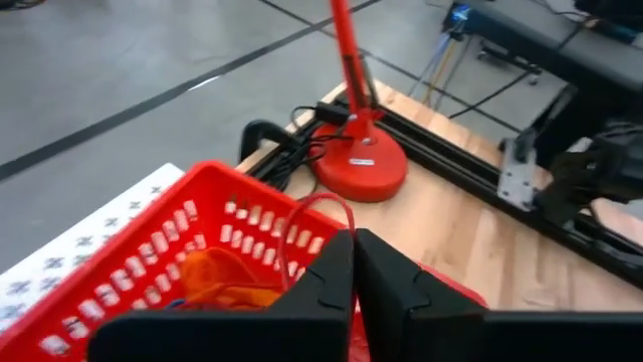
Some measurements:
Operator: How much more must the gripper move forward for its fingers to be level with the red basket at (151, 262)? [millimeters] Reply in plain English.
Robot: In the gripper's forward direction, the gap from the tips to the red basket at (151, 262) measures 27 millimeters.
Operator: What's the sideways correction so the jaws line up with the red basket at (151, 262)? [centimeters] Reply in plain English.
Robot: The side offset from the fingertips to the red basket at (151, 262) works out to 9 centimeters to the left.
